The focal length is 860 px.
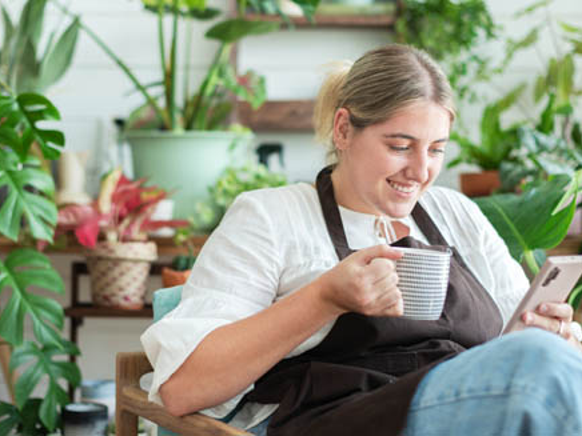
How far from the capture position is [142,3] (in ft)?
8.92

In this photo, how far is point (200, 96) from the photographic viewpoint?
2.62m

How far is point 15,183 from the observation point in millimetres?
1991

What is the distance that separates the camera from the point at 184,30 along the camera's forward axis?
9.68ft

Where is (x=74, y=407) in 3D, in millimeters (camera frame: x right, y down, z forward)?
(-548, 479, 2162)

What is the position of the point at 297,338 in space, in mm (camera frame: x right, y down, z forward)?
(9, 174, 1239)

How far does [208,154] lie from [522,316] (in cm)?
153

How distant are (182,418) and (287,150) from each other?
180 cm

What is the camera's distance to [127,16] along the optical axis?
2953mm

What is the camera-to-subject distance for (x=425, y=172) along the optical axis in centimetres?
140

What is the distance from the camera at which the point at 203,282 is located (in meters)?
1.38

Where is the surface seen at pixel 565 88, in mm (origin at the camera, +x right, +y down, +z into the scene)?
(905, -427, 2835)

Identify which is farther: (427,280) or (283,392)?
(283,392)

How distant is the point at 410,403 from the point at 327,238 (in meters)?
0.46

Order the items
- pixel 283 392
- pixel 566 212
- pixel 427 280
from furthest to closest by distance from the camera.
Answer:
pixel 566 212 > pixel 283 392 > pixel 427 280

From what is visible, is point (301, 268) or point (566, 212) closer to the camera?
point (301, 268)

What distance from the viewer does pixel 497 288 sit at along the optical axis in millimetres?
1596

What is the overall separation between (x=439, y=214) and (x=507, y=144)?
1068 millimetres

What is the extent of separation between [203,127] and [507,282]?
4.38 feet

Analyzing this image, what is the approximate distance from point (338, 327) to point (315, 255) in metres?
0.15

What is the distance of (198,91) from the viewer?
2.77m

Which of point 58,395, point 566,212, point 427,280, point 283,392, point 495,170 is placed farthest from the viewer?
point 495,170

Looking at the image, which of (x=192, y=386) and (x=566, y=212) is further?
(x=566, y=212)
